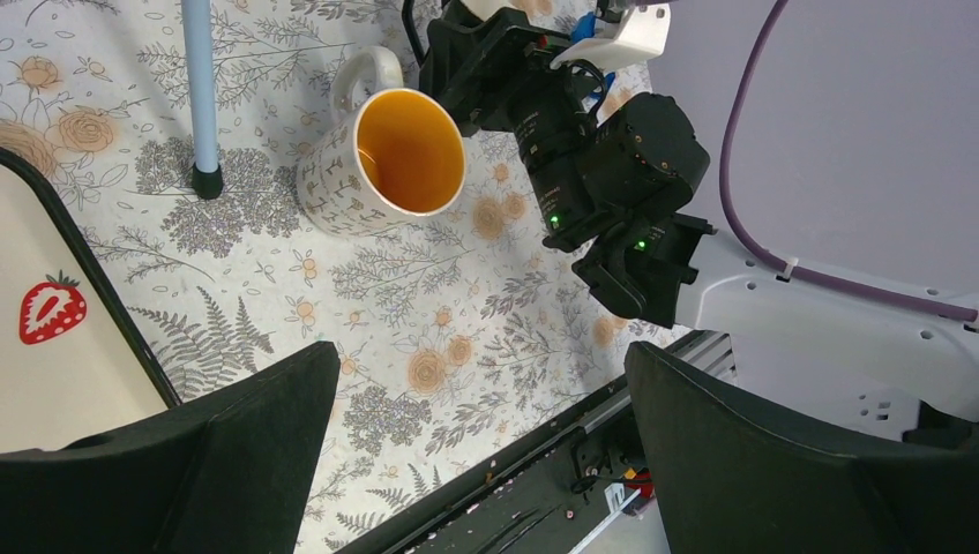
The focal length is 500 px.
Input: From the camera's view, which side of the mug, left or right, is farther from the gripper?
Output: left
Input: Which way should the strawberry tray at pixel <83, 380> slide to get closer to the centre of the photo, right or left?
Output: right
